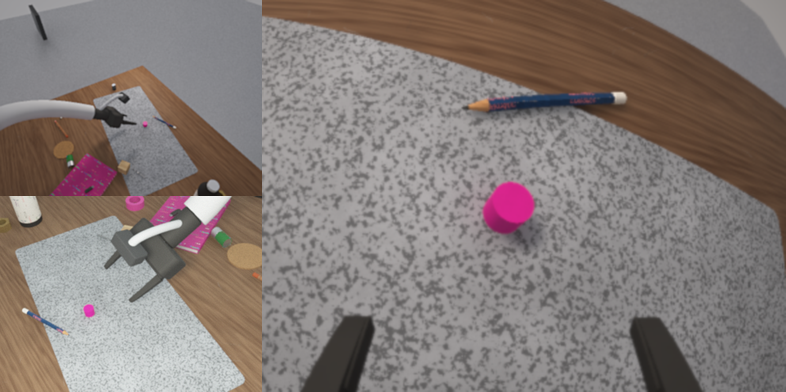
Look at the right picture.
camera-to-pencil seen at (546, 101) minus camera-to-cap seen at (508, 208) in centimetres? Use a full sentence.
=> Subtracting the depth of the cap seen at (508, 208) from that of the pencil seen at (546, 101) gives 5.3 cm.
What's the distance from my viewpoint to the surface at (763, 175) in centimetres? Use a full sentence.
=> In this image, the depth of the surface at (763, 175) is roughly 32.5 cm.
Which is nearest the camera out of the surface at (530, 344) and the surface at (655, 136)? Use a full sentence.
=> Between the surface at (530, 344) and the surface at (655, 136), the lens is nearest to the surface at (530, 344).
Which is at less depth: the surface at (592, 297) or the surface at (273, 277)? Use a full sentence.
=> Looking at the surface at (592, 297) and the surface at (273, 277), what sits nearer the lens is the surface at (273, 277).
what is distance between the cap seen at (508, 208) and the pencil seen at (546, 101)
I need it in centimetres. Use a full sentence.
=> The segment joining the cap seen at (508, 208) and the pencil seen at (546, 101) has a length of 8.7 cm.
